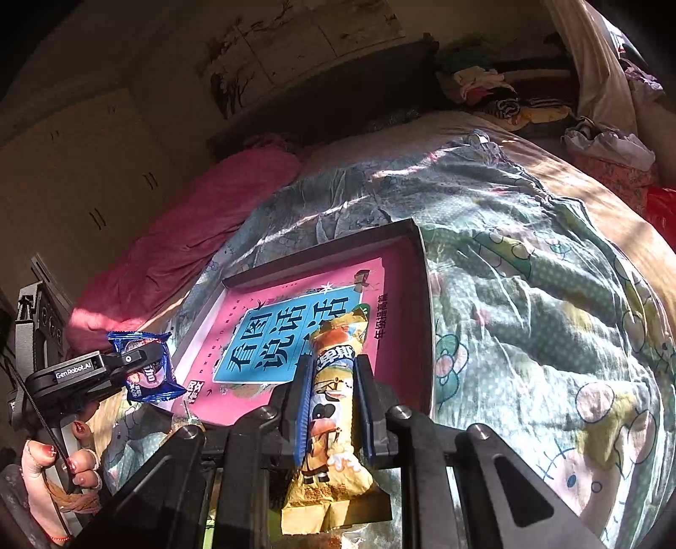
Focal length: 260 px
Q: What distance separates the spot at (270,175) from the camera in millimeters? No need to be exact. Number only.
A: 918
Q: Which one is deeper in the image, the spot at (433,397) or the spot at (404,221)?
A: spot at (404,221)
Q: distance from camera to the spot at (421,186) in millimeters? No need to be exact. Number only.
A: 415
